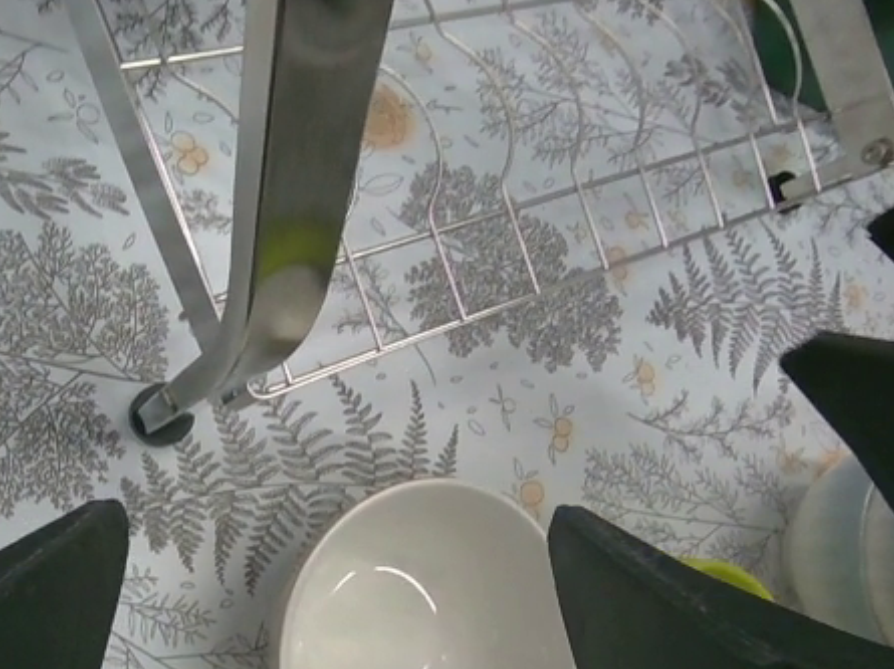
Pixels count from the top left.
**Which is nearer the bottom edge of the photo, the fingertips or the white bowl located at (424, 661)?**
The white bowl located at (424, 661).

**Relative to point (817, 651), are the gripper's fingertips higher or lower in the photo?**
Higher.

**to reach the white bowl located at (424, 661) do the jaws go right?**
Yes.

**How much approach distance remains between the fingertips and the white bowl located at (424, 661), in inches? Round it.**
2

